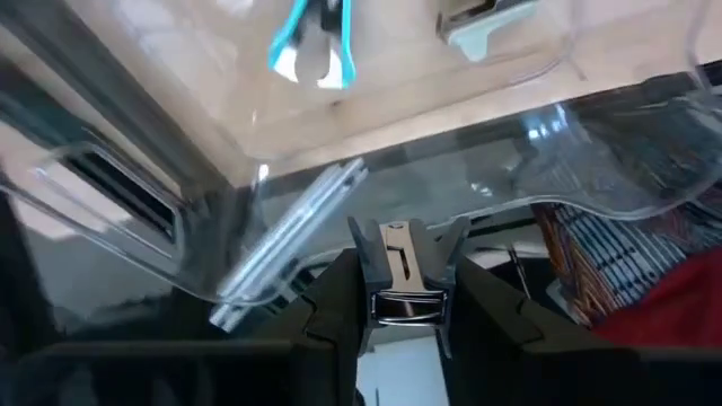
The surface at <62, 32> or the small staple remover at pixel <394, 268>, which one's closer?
The small staple remover at pixel <394, 268>.

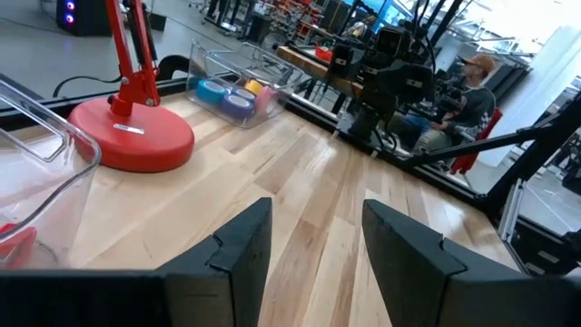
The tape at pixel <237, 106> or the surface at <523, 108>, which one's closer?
The tape at pixel <237, 106>.

